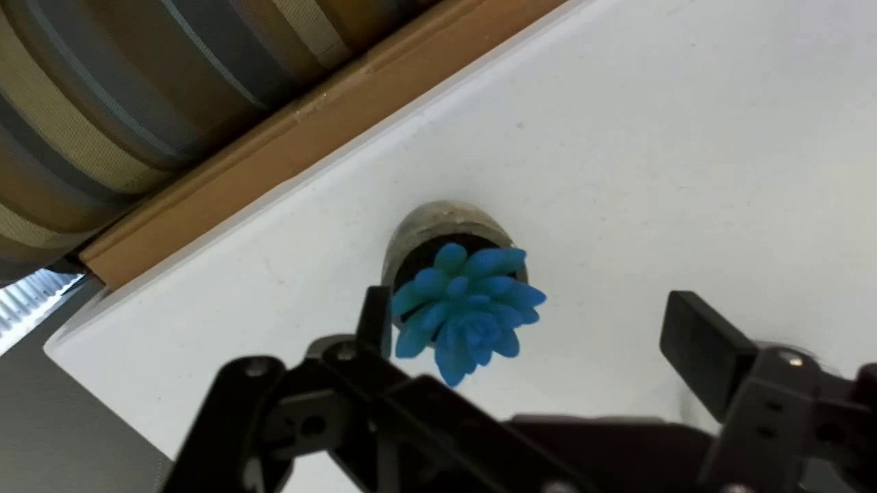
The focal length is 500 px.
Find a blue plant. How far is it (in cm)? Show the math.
Location: (467, 303)
Endpoints: (436, 255), (489, 361)
Size in pixels = sqrt((489 - 436)^2 + (361 - 255)^2) = 119 px
True size ≈ 4.4 cm
Depth = focal length * true size / size in pixels = 500 * 4.4 / 119 = 18.5 cm
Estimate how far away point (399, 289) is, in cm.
18.6
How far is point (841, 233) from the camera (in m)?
0.263
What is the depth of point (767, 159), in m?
0.243
